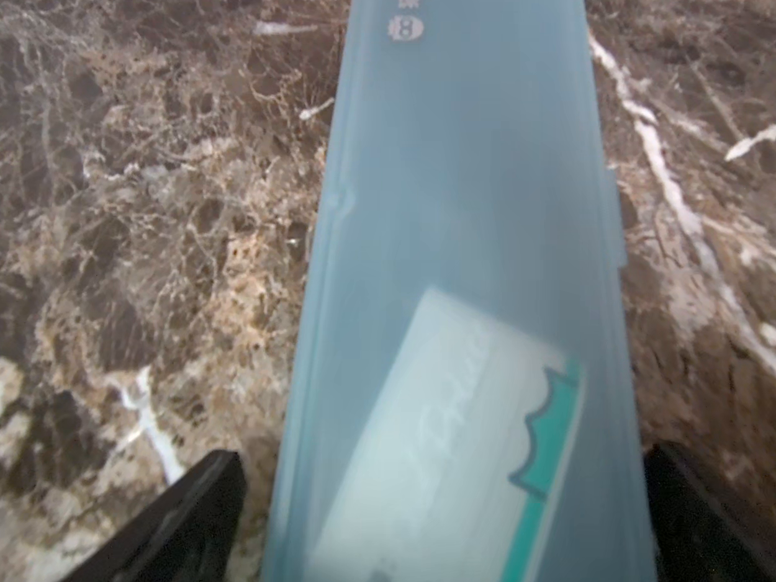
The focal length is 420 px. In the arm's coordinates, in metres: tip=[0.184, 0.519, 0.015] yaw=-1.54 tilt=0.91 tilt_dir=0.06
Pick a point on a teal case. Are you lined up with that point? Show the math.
Teal case: pixel (459, 476)
Going straight down, the gripper lands at: (437, 474)
Error right in the picture: about 0.004 m
Error up in the picture: about 0.000 m
Picture right, in the arm's axes = (cos(yaw), sin(yaw)) = (cos(-1.54), sin(-1.54)) = (0.031, -1.000)
Picture up, in the arm's axes = (-sin(yaw), cos(yaw)) = (1.000, 0.031)
Move = error right * picture right + error up * picture up = 0.004 * (0.031, -1.000) + 0.000 * (1.000, 0.031) = (0.000, -0.004) m
New position = tip + move = (0.184, 0.519) + (0.000, -0.004) = (0.184, 0.515) m
Length of the move = sqrt(0.000^2 + (-0.004)^2) = 0.004 m
Lined up (within 0.02 m)? 0.004 < 0.02, so yes
